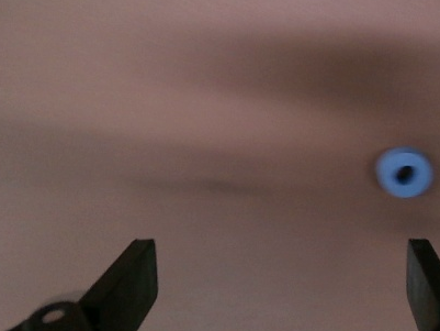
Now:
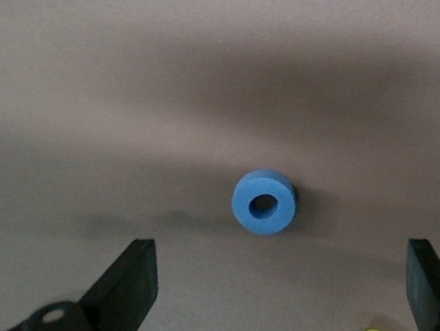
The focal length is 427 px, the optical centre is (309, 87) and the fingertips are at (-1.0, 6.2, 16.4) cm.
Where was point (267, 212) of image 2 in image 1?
[409, 179]
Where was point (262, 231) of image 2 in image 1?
[404, 194]
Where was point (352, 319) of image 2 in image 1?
out of view
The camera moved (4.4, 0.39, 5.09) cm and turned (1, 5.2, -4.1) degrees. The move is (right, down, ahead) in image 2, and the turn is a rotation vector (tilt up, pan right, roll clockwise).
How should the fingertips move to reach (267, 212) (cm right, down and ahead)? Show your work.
In image 1: (409, 179)
Lens distortion: small
Without the rotation = (409, 179) rotated by (-1, -5.2, 4.1) degrees = (362, 191)
Shift in x = 362 - 267 = 95 px
Pixels from centre = 362 - 309 = 53 px
Depth = (focal length * move right - pixels from centre * move ahead) / shift = (427 * 4.4 - 53 * 5.09) / 95 = (1878.8 - 269.77) / 95 = 1609.03 / 95 = 16.9 cm
Right of the camera = (x - centre x) * depth / focal length = (267 - 309) * 16.9 / 427 = -1.7 cm
Down from the camera = (y - centre y) * depth / focal length = (212 - 87) * 16.9 / 427 = 4.9 cm
Offset = (right, down, depth) - fingertips = (-1.7, 4.9, 16.9) - (-1.0, 6.2, 16.4) = (-0.7, -1.3, 0.5) cm
Is that point where the fingertips would close? maybe
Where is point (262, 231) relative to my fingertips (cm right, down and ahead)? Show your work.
In image 1: (404, 194)
Lens distortion: small
Without the rotation = (404, 194) rotated by (-1, -5.2, 4.1) degrees = (356, 205)
Shift in x = 356 - 262 = 94 px
Pixels from centre = 356 - 309 = 47 px
Depth = (focal length * move right - pixels from centre * move ahead) / shift = (427 * 4.4 - 47 * 5.09) / 94 = (1878.8 - 239.23) / 94 = 1639.57 / 94 = 17.4 cm
Right of the camera = (x - centre x) * depth / focal length = (262 - 309) * 17.4 / 427 = -1.9 cm
Down from the camera = (y - centre y) * depth / focal length = (231 - 87) * 17.4 / 427 = 5.9 cm
Offset = (right, down, depth) - fingertips = (-1.9, 5.9, 17.4) - (-1.0, 6.2, 16.4) = (-0.9, -0.3, 1.0) cm
Is that point where the fingertips would close? maybe
